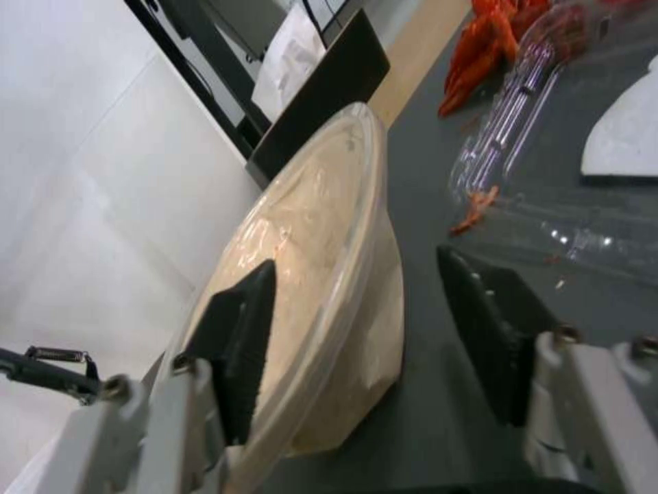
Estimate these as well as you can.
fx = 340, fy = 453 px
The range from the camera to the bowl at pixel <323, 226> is 9 inches.
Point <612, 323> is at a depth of 4 inches.
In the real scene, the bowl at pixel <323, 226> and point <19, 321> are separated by 19 inches, point to point.
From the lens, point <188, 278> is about 19 inches away.
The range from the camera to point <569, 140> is 6 inches.
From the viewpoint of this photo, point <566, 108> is 6 inches away.
